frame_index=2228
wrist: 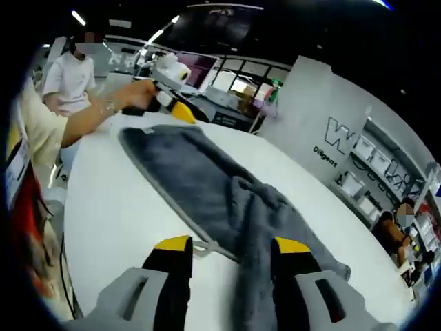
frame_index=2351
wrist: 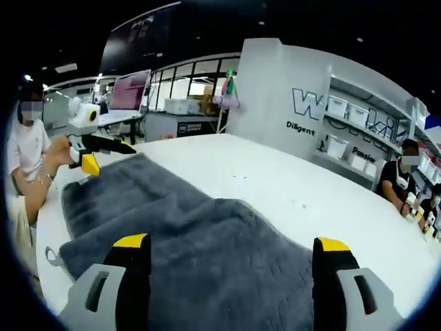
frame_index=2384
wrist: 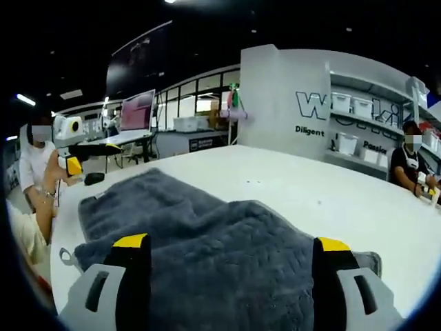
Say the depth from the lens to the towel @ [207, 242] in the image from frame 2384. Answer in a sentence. The towel @ [207, 242] in the image from frame 2384 sits about 20.9 centimeters away.
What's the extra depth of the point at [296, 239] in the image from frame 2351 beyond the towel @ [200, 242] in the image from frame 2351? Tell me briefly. Around 4.4 centimeters deeper.
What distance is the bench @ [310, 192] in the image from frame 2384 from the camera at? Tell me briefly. About 40.0 centimeters.
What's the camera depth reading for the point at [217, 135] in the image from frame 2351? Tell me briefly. Somewhere near 100.4 centimeters.
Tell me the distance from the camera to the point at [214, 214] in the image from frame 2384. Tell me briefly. Close to 25.9 centimeters.
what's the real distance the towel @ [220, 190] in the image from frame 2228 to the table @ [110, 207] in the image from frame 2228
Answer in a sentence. It's about 21.0 centimeters.
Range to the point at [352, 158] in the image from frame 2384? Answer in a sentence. The point at [352, 158] in the image from frame 2384 sits about 140.0 centimeters away.
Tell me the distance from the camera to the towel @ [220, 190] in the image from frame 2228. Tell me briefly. Approximately 29.7 centimeters.
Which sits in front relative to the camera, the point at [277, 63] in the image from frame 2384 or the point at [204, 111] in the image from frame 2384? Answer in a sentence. It looks like the point at [277, 63] in the image from frame 2384 is nearer.
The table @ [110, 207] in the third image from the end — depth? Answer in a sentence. That's 15.0 centimeters.
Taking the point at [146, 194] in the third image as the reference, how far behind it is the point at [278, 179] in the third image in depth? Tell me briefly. Around 16.3 centimeters deeper.
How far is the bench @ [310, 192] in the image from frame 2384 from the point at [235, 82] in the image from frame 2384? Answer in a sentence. I get 371.8 centimeters.
